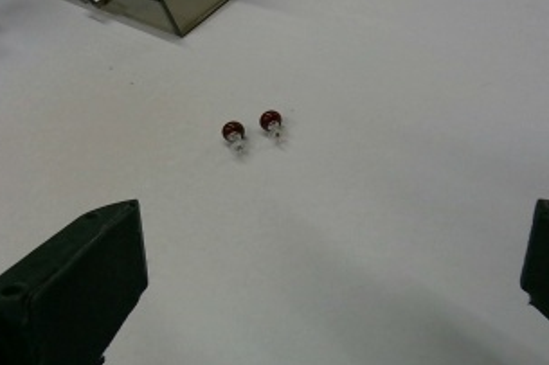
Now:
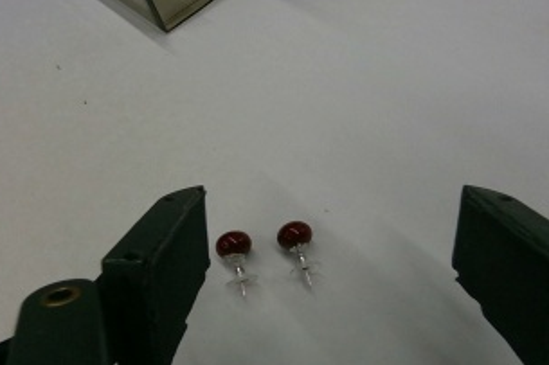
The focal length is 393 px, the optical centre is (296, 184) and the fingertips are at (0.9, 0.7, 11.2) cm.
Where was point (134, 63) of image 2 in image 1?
[161, 58]
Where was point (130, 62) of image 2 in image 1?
[159, 58]
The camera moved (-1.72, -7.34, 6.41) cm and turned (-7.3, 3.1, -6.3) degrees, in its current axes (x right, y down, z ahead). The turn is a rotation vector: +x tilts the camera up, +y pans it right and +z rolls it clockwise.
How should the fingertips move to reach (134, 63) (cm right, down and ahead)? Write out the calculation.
In image 1: (161, 58)
Lens distortion: small
With the camera's turn undone = (161, 58) rotated by (7.3, -3.1, 6.3) degrees = (147, -20)
Shift in y = -20 - 63 = -83 px
Pixels from centre = -20 - 184 = -204 px
Depth = (focal length * move down - pixels from centre * move ahead) / shift = (393 * (-7.34) - (-204) * 6.41) / (-83) = (-2884.62 - (-1307.64)) / (-83) = -1576.98 / (-83) = 19.0 cm
Right of the camera = (x - centre x) * depth / focal length = (134 - 296) * 19.0 / 393 = -7.8 cm
Down from the camera = (y - centre y) * depth / focal length = (63 - 184) * 19.0 / 393 = -5.8 cm
Offset = (right, down, depth) - fingertips = (-7.8, -5.8, 19.0) - (0.9, 0.7, 11.2) = (-8.7, -6.5, 7.8) cm
Between the fingers? no
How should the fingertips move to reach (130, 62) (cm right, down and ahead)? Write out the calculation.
In image 1: (159, 58)
Lens distortion: small
With the camera's turn undone = (159, 58) rotated by (7.3, -3.1, 6.3) degrees = (145, -20)
Shift in y = -20 - 62 = -82 px
Pixels from centre = -20 - 184 = -204 px
Depth = (focal length * move down - pixels from centre * move ahead) / shift = (393 * (-7.34) - (-204) * 6.41) / (-82) = (-2884.62 - (-1307.64)) / (-82) = -1576.98 / (-82) = 19.2 cm
Right of the camera = (x - centre x) * depth / focal length = (130 - 296) * 19.2 / 393 = -8.1 cm
Down from the camera = (y - centre y) * depth / focal length = (62 - 184) * 19.2 / 393 = -6.0 cm
Offset = (right, down, depth) - fingertips = (-8.1, -6.0, 19.2) - (0.9, 0.7, 11.2) = (-9.0, -6.7, 8.0) cm
Between the fingers? no
